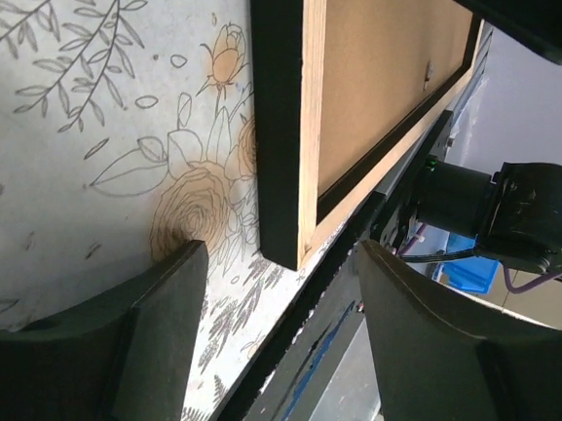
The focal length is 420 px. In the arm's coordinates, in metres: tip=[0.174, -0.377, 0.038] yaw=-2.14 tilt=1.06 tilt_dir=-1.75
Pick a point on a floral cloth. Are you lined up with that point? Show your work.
Floral cloth: pixel (64, 143)
Going straight down, the gripper lands at: (224, 222)
Offset right in the image ≈ -0.052 m
Offset up in the image ≈ 0.052 m
Image right, in the arm's axes = (cos(yaw), sin(yaw)) = (cos(-2.14), sin(-2.14)) = (-0.539, -0.842)
Image up, in the arm's axes = (-sin(yaw), cos(yaw)) = (0.842, -0.539)
Move = offset right * image right + offset up * image up = -0.052 * (-0.539, -0.842) + 0.052 * (0.842, -0.539) = (0.072, 0.016) m
Goal = tip + move = (0.174, -0.377) + (0.072, 0.016) = (0.246, -0.361) m
Length of the move = sqrt(0.072^2 + 0.016^2) = 0.074 m
Lined up (within 0.02 m)? 0.074 >= 0.02, so no
